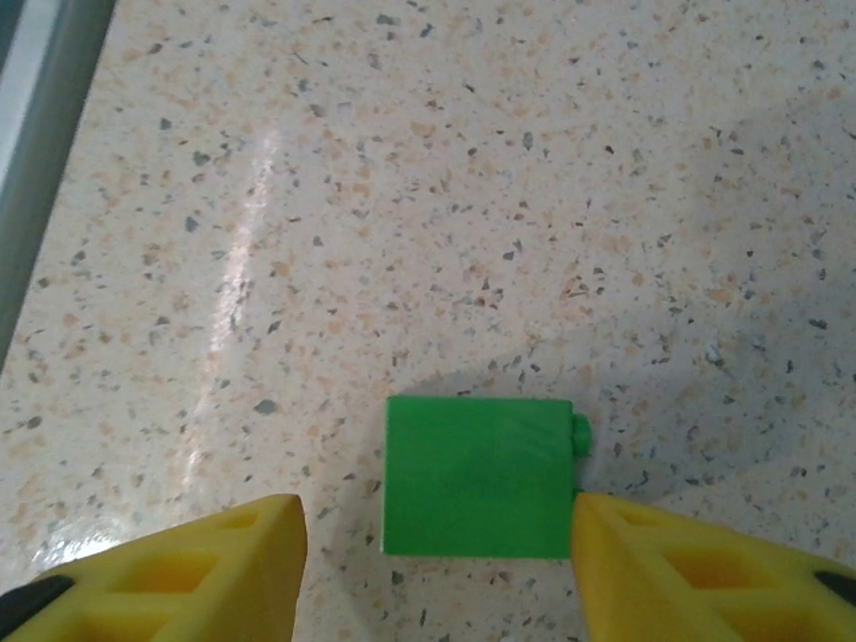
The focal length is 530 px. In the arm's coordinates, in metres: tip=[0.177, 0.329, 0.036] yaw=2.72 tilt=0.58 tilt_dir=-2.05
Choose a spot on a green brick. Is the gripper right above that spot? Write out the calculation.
Green brick: at (478, 474)
Going straight down, the gripper lands at: (435, 509)
Offset right in the picture ≈ 0.008 m
Offset up in the picture ≈ 0.006 m
Picture right, in the arm's axes = (cos(yaw), sin(yaw)) = (cos(2.72), sin(2.72)) = (-0.912, 0.409)
Picture up, in the arm's axes = (-sin(yaw), cos(yaw)) = (-0.409, -0.912)
Move = offset right × picture right + offset up × picture up = 0.008 × (-0.912, 0.409) + 0.006 × (-0.409, -0.912) = (-0.010, -0.002) m
Target = tip + move = (0.177, 0.329) + (-0.010, -0.002) = (0.167, 0.327) m
Distance to move = √((-0.010)² + (-0.002)²) = 0.010 m
Lined up (within 0.02 m)? 0.010 < 0.02, so yes
